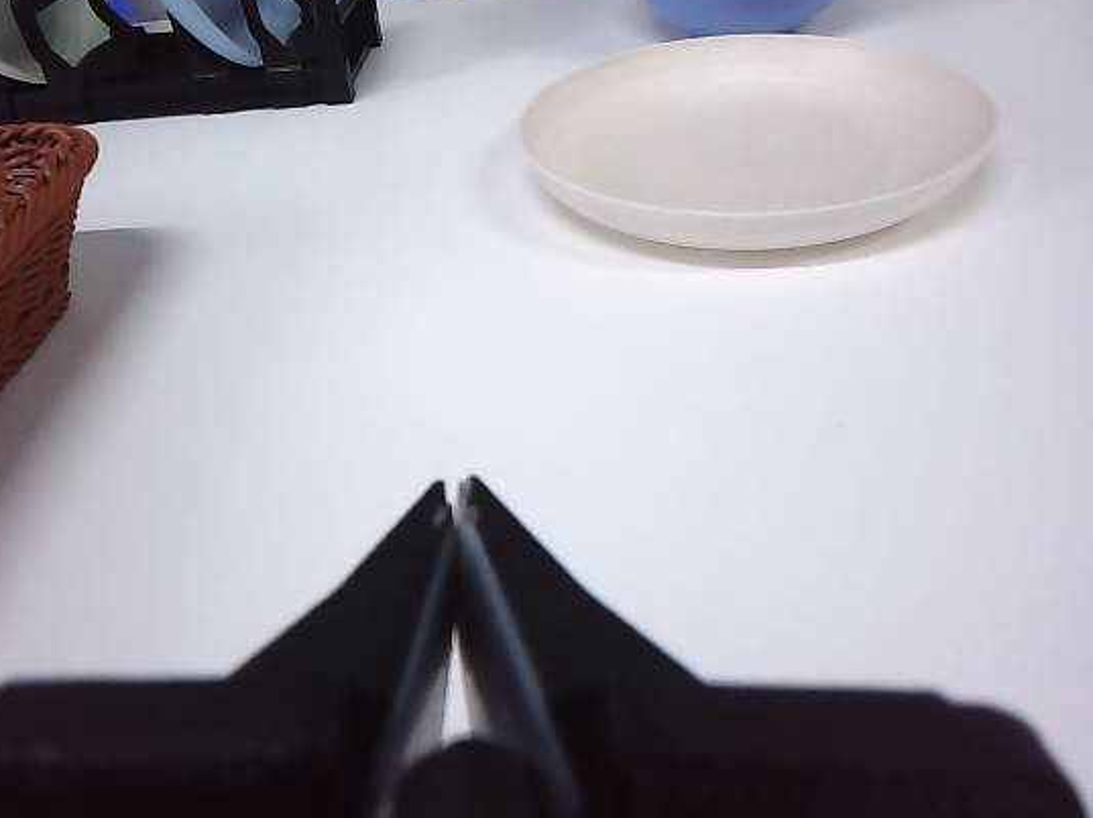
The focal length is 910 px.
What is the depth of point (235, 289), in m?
0.399
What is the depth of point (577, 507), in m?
0.269
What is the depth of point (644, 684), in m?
0.077
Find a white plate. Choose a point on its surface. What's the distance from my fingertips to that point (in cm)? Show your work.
Where the fingertips would meet: pixel (456, 504), depth ≈ 13.4 cm
White plate: pixel (741, 141), depth ≈ 44.8 cm
Ahead = object depth - fingertip depth = 44.8 - 13.4 = 31.4 cm
Right of the fingertips ≈ 13.9 cm
Down from the fingertips ≈ -11.6 cm
Total distance = √(ahead² + right² + down²) = √(31.4² + 13.9² + (-11.6)²) = 36.2 cm
